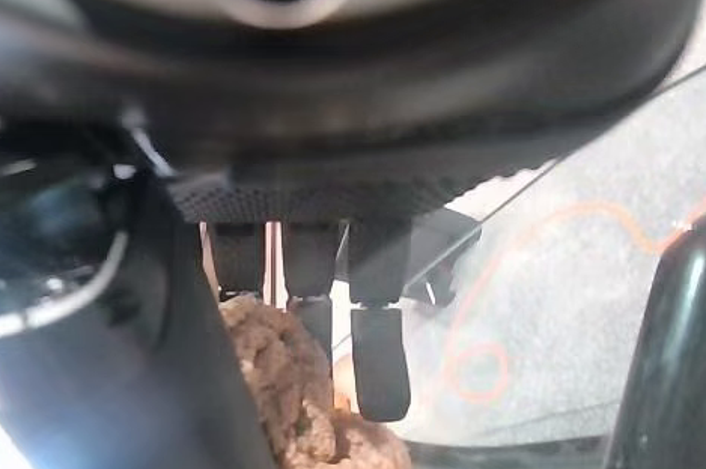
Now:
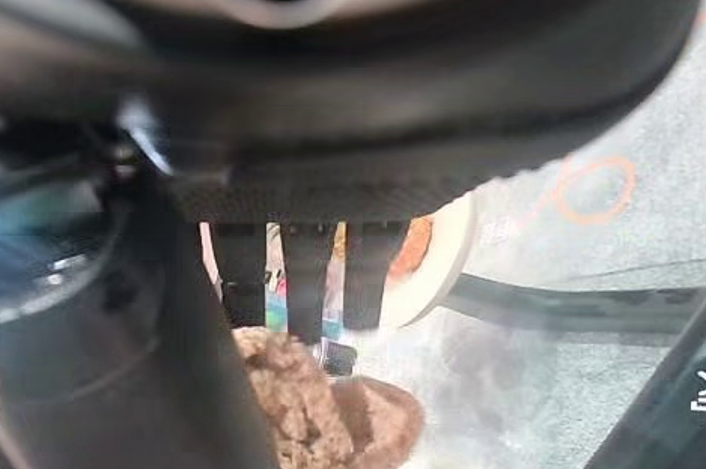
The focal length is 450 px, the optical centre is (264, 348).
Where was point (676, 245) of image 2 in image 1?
[568, 395]
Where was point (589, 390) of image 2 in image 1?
out of view
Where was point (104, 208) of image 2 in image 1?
on the gripper
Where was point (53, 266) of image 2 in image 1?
moved
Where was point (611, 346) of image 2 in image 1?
out of view
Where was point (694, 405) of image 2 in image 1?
out of view
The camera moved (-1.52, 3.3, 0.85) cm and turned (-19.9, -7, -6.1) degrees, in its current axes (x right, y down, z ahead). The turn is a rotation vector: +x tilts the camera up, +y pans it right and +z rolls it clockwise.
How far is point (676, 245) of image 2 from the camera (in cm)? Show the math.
Match in image 1: (568, 395)
Lens distortion: small
Without the rotation = (568, 395) rotated by (19.9, 7, 6.1) degrees = (661, 273)
Parallax in y = 273 - 245 = 28 px
Pixels from centre = 273 - 348 = -75 px
Depth = (focal length * move down - pixels from centre * move ahead) / parallax = (450 * 3.3 - (-75) * 0.85) / 28 = (1485 - (-63.75)) / 28 = 1548.75 / 28 = 55.3 cm
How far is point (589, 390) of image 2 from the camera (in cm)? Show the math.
Match in image 1: out of view, so can't triangulate
Depth ≈ 60.9 cm
